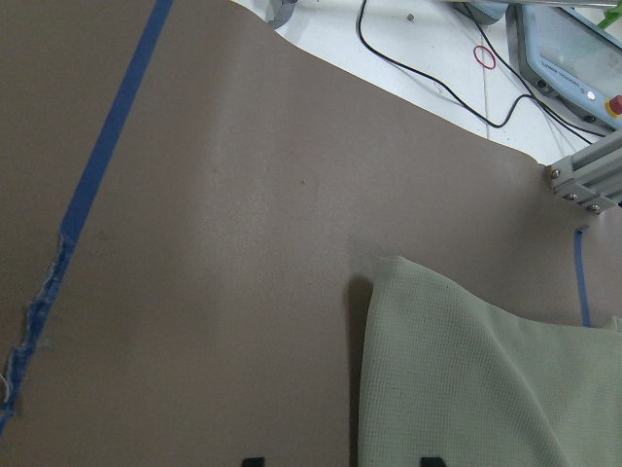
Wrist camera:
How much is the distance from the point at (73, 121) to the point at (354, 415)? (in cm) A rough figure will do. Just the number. 23
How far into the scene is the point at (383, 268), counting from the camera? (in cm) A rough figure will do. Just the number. 29
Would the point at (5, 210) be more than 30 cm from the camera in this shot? no
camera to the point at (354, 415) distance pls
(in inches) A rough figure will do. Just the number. 10
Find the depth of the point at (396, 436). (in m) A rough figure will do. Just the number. 0.27
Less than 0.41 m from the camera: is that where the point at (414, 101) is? no
